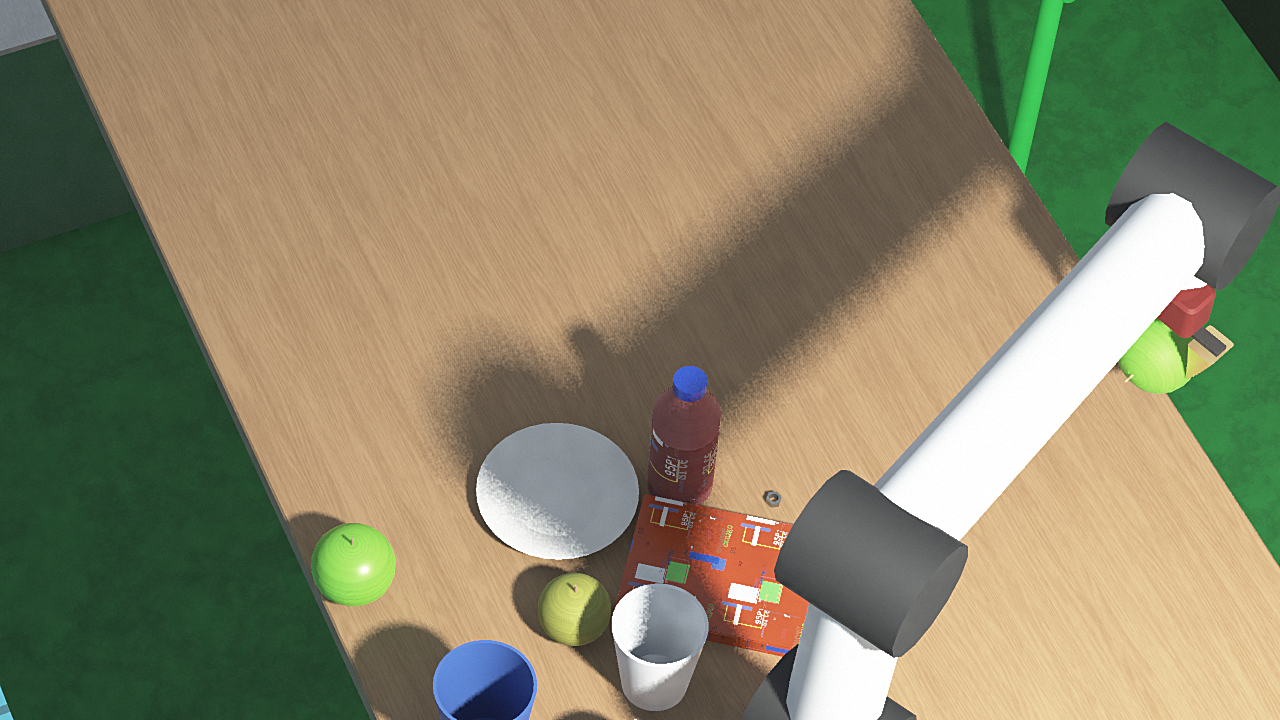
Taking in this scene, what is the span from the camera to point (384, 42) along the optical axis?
132.68 inches

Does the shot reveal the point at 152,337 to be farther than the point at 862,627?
Yes

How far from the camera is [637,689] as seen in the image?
2.905 m

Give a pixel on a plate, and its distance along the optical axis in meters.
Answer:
[557,491], 3.062 meters

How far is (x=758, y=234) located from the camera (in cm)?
325.1

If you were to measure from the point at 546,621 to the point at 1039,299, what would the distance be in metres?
0.619

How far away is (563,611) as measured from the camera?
292.8 cm

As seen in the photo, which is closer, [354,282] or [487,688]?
[487,688]

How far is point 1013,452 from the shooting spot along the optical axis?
103.31 inches

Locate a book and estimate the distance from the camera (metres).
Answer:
(718, 571), 3.006 metres

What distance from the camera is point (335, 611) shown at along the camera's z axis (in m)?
2.981

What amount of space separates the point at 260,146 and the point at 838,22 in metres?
0.608

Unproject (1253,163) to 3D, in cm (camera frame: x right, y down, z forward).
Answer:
(82.8, -26.5, 449.2)

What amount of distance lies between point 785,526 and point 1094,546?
0.940 feet

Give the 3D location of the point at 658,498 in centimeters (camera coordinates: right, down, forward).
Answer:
(1.7, 12.7, 304.8)

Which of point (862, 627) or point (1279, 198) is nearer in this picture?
point (862, 627)

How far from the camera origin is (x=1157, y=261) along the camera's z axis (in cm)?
274.7

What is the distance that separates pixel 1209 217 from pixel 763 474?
52.6cm

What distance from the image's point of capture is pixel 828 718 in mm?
2670
